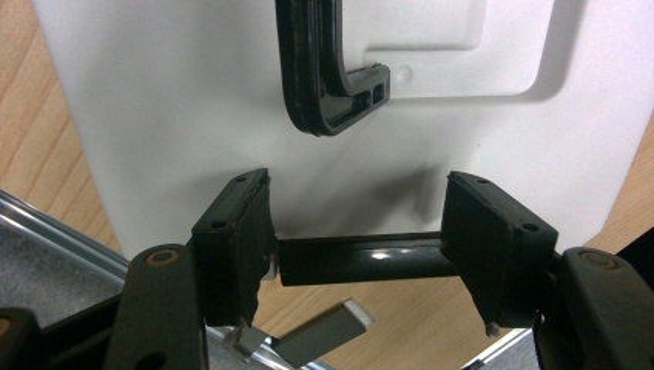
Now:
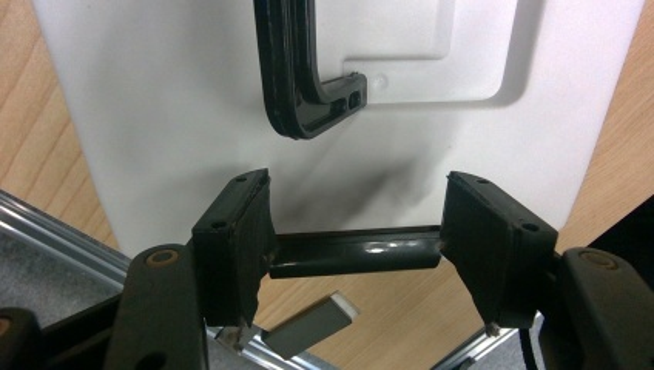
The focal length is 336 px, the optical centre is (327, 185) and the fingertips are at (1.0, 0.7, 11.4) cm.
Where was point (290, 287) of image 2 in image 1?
[302, 293]
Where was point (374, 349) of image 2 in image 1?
[388, 358]
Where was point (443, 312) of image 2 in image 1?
[461, 321]
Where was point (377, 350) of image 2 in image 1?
[391, 359]
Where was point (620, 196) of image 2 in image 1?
out of view
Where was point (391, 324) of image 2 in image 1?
[406, 333]
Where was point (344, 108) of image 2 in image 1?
[368, 102]
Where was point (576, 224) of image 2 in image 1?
[607, 229]
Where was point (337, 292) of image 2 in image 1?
[350, 298]
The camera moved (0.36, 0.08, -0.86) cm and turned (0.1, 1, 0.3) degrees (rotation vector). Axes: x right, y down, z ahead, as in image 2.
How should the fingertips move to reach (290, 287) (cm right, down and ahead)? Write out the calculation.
Same point in image 1: (302, 293)
Lens distortion: small
Corrected for the turn = (302, 293) rotated by (-0.1, -1, -0.3) degrees = (297, 294)
Disparity in x = 297 − 290 = 7 px, too small to triangulate
Depth ≈ 16.4 cm
Right of the camera = (x − centre x) × depth / focal length = (290 − 327) × 16.4 / 336 = -1.8 cm
Down from the camera = (y − centre y) × depth / focal length = (287 − 185) × 16.4 / 336 = 5.0 cm
From the fingertips = (right, down, depth) − fingertips = (-1.8, 5.0, 16.4) − (1.0, 0.7, 11.4) = (-2.8, 4.3, 5.0) cm
Between the fingers? no
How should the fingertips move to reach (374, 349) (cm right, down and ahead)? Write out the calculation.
Same point in image 1: (388, 358)
Lens distortion: small
Corrected for the turn = (388, 358) rotated by (-0.1, -1, -0.3) degrees = (383, 358)
Disparity in x = 383 − 374 = 9 px, too small to triangulate
Depth ≈ 18.6 cm
Right of the camera = (x − centre x) × depth / focal length = (374 − 327) × 18.6 / 336 = 2.6 cm
Down from the camera = (y − centre y) × depth / focal length = (349 − 185) × 18.6 / 336 = 9.1 cm
From the fingertips = (right, down, depth) − fingertips = (2.6, 9.1, 18.6) − (1.0, 0.7, 11.4) = (1.6, 8.4, 7.2) cm
Between the fingers? no
